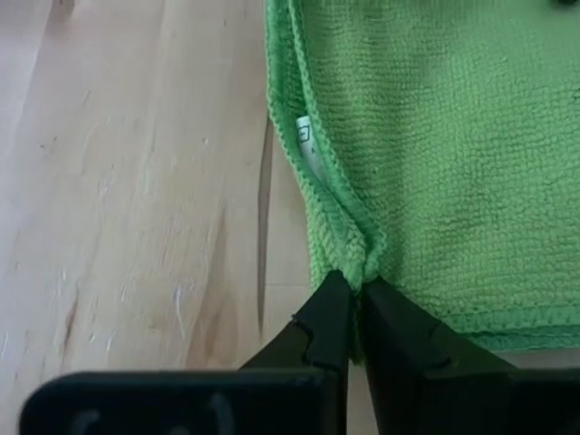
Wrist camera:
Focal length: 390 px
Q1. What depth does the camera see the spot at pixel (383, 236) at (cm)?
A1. 9.6 centimeters.

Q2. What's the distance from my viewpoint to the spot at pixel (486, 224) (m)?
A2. 0.092 meters.

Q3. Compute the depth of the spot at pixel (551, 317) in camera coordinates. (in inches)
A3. 3.2 inches.

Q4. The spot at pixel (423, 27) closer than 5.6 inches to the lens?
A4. Yes.

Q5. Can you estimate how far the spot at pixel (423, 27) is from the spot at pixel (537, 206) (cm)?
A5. 6.2 centimeters.

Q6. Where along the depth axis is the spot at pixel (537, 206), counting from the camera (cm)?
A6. 8.9 centimeters.

